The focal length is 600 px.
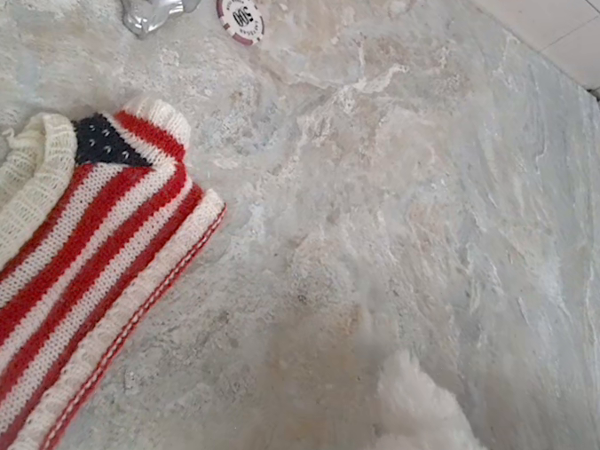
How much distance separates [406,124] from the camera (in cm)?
50.5

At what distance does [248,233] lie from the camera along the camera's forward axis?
34.8cm

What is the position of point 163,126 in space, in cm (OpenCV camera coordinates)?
(-6.7, -4.5, 27.9)

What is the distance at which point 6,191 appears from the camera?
0.248 metres

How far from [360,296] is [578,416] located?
26.0 cm

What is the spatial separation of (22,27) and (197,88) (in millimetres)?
106

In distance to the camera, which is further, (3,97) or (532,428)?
(532,428)

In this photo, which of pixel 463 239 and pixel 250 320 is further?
pixel 463 239

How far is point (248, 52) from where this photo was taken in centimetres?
39.3

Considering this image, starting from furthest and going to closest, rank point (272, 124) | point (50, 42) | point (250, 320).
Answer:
1. point (272, 124)
2. point (250, 320)
3. point (50, 42)

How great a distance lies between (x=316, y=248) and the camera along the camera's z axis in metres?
0.383

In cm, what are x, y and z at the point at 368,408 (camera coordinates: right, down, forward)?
(3.8, 9.9, 37.4)

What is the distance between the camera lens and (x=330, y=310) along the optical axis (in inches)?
14.75

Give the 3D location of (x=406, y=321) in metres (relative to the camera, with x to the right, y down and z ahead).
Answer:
(0.069, 0.059, 0.422)

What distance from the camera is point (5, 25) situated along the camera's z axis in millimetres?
275

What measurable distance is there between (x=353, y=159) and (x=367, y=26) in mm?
141

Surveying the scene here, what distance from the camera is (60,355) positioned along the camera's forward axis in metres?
0.240

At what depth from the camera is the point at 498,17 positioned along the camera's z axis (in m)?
0.776

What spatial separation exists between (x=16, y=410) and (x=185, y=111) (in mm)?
178

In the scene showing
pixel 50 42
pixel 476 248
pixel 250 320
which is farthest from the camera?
pixel 476 248

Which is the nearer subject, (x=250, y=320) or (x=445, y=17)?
(x=250, y=320)

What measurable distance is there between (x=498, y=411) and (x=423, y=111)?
9.05 inches

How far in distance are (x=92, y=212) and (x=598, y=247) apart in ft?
1.991
